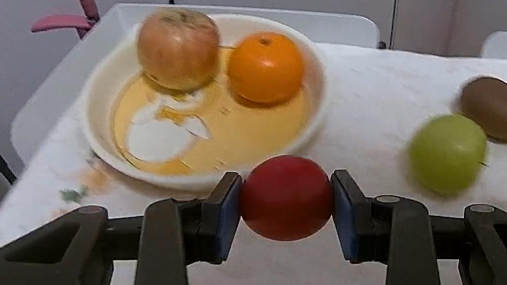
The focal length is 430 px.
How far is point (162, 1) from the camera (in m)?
1.457
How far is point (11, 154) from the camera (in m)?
0.812
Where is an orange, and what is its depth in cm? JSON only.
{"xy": [266, 67], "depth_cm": 32.5}
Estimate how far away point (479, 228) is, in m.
0.086
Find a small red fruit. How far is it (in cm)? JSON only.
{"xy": [286, 197], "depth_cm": 13.6}
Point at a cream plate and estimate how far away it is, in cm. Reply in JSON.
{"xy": [104, 141], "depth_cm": 30.4}
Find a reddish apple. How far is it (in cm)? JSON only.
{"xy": [177, 48], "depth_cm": 32.6}
